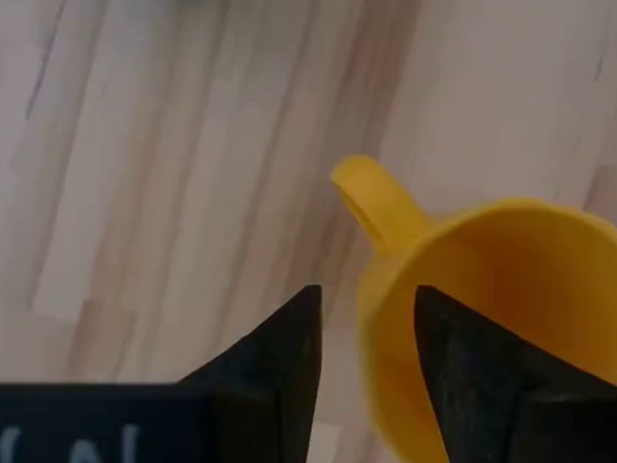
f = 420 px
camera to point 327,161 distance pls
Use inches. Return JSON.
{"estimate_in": 8.1}
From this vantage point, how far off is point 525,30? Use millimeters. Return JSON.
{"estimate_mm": 203}
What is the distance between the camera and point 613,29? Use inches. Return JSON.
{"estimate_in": 8.0}
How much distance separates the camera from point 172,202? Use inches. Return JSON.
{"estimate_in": 8.2}
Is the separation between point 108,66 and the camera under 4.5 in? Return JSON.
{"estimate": false}
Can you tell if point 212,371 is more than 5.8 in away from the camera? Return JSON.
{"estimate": false}
